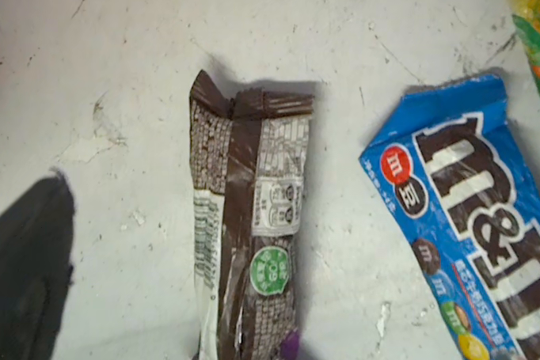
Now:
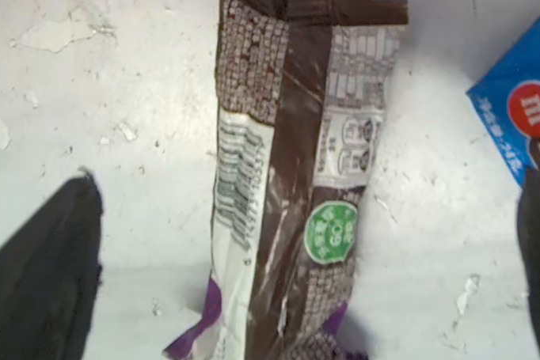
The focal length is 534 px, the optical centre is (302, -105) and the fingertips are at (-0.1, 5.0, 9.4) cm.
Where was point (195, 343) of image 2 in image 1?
out of view
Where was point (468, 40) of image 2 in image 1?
[360, 121]
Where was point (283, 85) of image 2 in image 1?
[229, 164]
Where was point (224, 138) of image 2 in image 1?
[197, 210]
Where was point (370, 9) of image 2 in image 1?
[287, 105]
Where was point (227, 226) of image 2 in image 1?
[201, 275]
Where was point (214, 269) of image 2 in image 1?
[198, 315]
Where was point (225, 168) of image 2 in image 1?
[198, 232]
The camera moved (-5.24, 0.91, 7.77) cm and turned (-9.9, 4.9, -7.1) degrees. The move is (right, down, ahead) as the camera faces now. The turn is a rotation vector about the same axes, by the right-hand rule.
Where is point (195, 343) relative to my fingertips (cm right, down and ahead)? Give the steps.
In image 1: out of view, so can't triangulate
Estimated depth: about 15.6 cm
Right of the camera: about -3.1 cm
Down from the camera: about 12.3 cm
From the fingertips = (right, down, depth) - fingertips = (-3.1, 12.3, 15.6) - (-0.1, 5.0, 9.4) = (-3.0, 7.3, 6.2) cm
Between the fingers? no
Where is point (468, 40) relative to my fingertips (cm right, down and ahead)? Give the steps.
In image 1: (360, 121)
Lens distortion: small
With the camera's turn undone = (360, 121) rotated by (9.9, -4.9, 7.1) degrees = (291, 21)
Parallax in x = 291 - 468 = -177 px
Pixels from centre = 291 - 302 = -11 px
Depth = (focal length * move right - pixels from centre * move ahead) / parallax = (534 * (-5.24) - (-11) * 7.77) / (-177) = (-2798.16 - (-85.47)) / (-177) = -2712.69 / (-177) = 15.3 cm
Right of the camera: about 4.8 cm
Down from the camera: about 3.9 cm
From the fingertips = (right, down, depth) - fingertips = (4.8, 3.9, 15.3) - (-0.1, 5.0, 9.4) = (4.9, -1.1, 5.9) cm
Between the fingers? no
